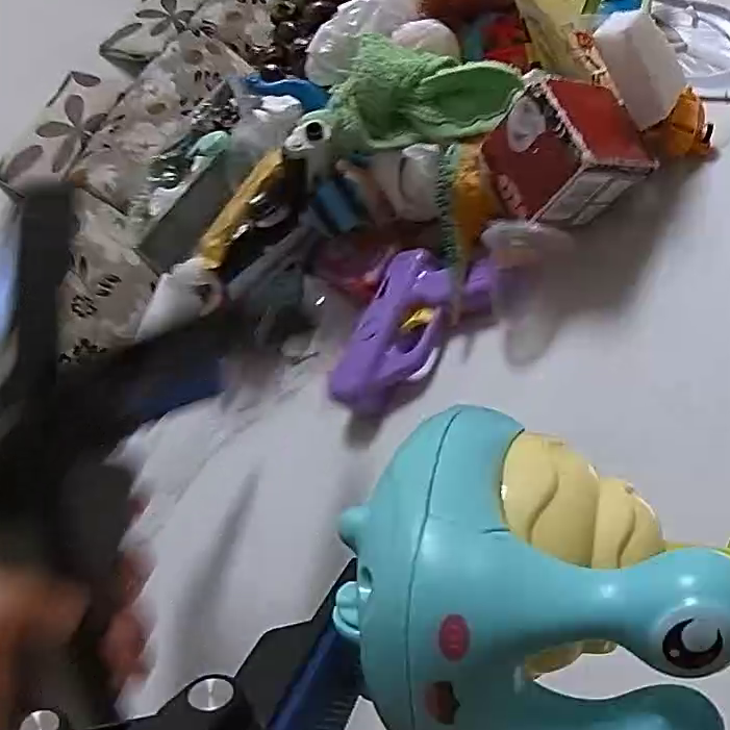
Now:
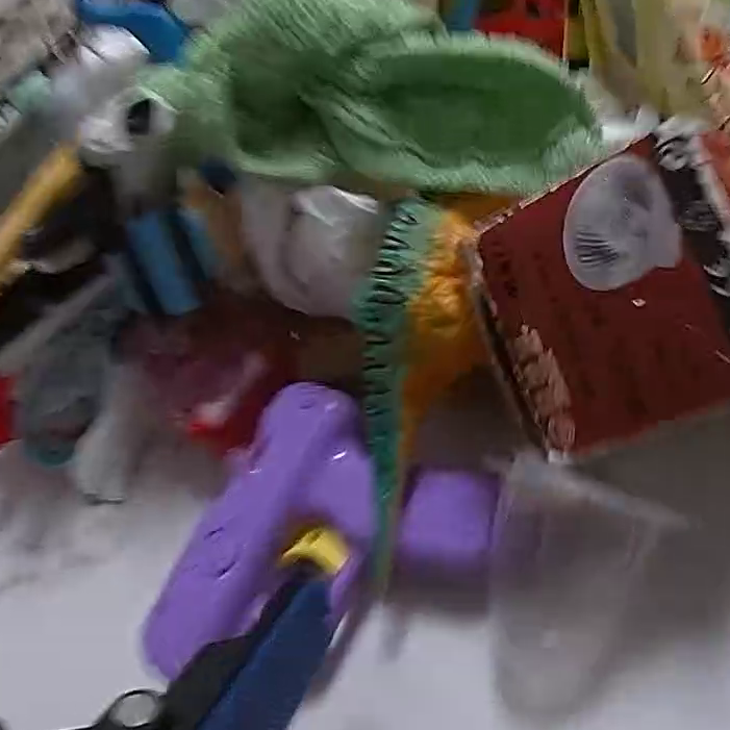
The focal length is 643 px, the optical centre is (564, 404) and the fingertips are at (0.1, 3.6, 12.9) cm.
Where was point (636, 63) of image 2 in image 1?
[556, 56]
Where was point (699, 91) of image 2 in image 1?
[580, 62]
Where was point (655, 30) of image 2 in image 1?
[555, 39]
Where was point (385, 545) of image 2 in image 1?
[454, 300]
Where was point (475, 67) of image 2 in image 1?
[469, 76]
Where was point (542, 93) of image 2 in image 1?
[502, 83]
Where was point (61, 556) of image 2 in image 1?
[275, 399]
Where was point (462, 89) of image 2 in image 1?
[465, 89]
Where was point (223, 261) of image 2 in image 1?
[369, 197]
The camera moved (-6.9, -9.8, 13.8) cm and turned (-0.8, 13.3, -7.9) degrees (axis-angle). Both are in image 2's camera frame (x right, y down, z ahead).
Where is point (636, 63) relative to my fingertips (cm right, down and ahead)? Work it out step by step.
Match in image 1: (556, 56)
Lens distortion: large, but it mostly cancels out here
Corrected for the turn = (556, 56) rotated by (0.8, -13.3, 7.9) degrees = (454, 28)
Disparity in x = 454 − 636 = -182 px
Pixels from centre = 454 − 564 = -110 px
Depth = (focal length × move right − pixels from centre × move ahead) / disparity = (643 × (-6.9) − (-110) × 13.8) / (-182) = (-4436.7 − (-1518)) / (-182) = -2918.7 / (-182) = 16.0 cm
Right of the camera ≈ 2.0 cm
Down from the camera ≈ -9.5 cm
Offset = (right, down, depth) − fingertips = (2.0, -9.5, 16.0) − (0.1, 3.6, 12.9) = (1.9, -13.1, 3.1) cm
Is that point where the fingertips would close? no
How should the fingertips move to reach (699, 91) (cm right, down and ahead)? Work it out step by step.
Match in image 1: (580, 62)
Lens distortion: large, but it mostly cancels out here
Corrected for the turn = (580, 62) rotated by (0.8, -13.3, 7.9) degrees = (478, 41)
Disparity in x = 478 − 699 = -221 px
Pixels from centre = 478 − 564 = -86 px
Depth = (focal length × move right − pixels from centre × move ahead) / disparity = (643 × (-6.9) − (-86) × 13.8) / (-221) = (-4436.7 − (-1186.8)) / (-221) = -3249.9 / (-221) = 14.7 cm
Right of the camera ≈ 3.4 cm
Down from the camera ≈ -8.0 cm
Offset = (right, down, depth) − fingertips = (3.4, -8.0, 14.7) − (0.1, 3.6, 12.9) = (3.3, -11.6, 1.8) cm
Is that point where the fingertips would close? no
